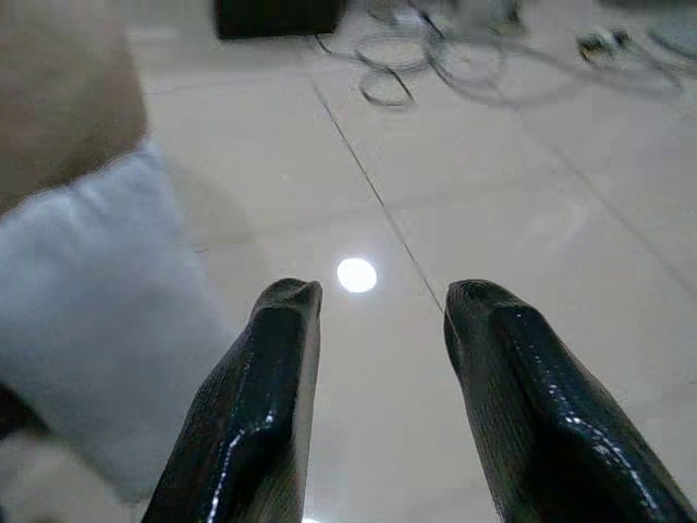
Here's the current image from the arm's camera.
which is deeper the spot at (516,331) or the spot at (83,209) spot at (83,209)
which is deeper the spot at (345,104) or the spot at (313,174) spot at (345,104)
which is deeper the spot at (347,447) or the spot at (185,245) spot at (347,447)
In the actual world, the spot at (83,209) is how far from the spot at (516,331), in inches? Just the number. 17.4
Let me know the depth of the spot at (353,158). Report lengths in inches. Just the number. 40.4
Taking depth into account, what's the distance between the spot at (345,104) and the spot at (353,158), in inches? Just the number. 8.5
